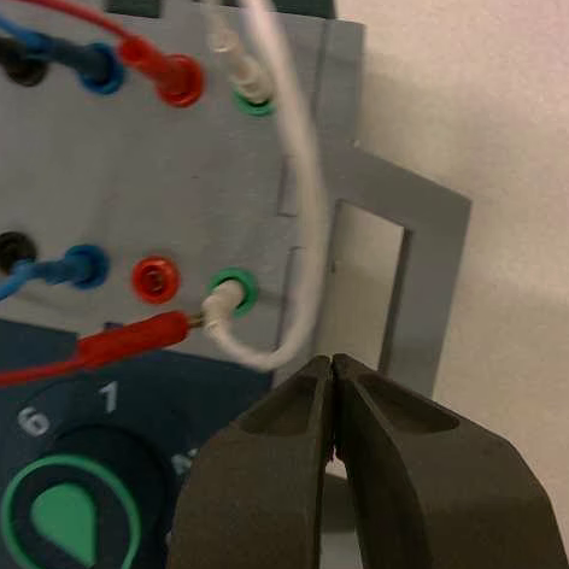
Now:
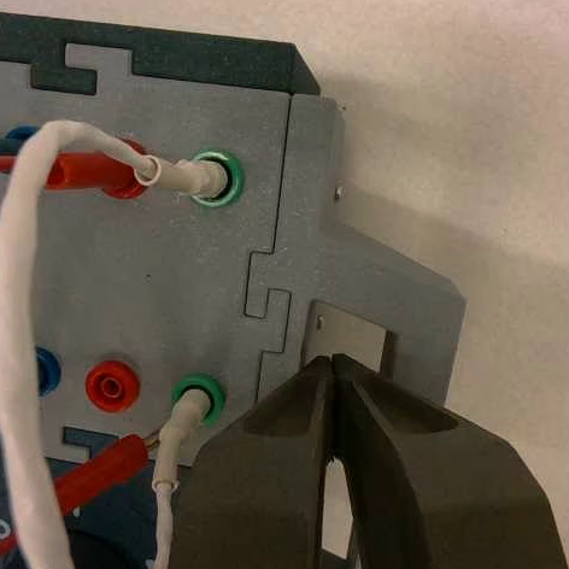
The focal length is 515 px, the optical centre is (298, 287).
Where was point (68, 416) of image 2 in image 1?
[113, 308]
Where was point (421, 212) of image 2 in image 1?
[427, 159]
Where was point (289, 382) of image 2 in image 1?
on the gripper
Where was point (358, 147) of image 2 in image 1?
[374, 100]
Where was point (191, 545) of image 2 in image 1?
on the gripper
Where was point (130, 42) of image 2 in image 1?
out of view
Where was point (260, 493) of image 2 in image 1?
on the gripper
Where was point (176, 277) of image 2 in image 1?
[220, 179]
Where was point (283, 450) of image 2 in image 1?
on the gripper
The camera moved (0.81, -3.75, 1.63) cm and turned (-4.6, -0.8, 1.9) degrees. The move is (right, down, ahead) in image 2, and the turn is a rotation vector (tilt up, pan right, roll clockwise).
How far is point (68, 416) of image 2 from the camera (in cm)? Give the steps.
Same point in image 1: (113, 308)
Lens distortion: small
Corrected for the turn = (113, 308) rotated by (4.6, 0.8, -1.9) degrees = (121, 273)
Shift in y = 273 - 416 = -143 px
Pixels from centre = 273 - 287 = -14 px
Depth = (focal length · move down - pixels from centre · move ahead) / shift = (515 · (-3.75) - (-14) · 1.63) / (-143) = (-1931.25 - (-22.82)) / (-143) = -1908.43 / (-143) = 13.3 cm
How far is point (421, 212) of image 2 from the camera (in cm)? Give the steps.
Same point in image 1: (427, 159)
Lens distortion: small
Corrected for the turn = (427, 159) rotated by (4.6, 0.8, -1.9) degrees = (433, 109)
Shift in y = 109 - 212 = -103 px
Pixels from centre = 109 - 287 = -178 px
Depth = (focal length · move down - pixels from centre · move ahead) / shift = (515 · (-3.75) - (-178) · 1.63) / (-103) = (-1931.25 - (-290.14)) / (-103) = -1641.11 / (-103) = 15.9 cm
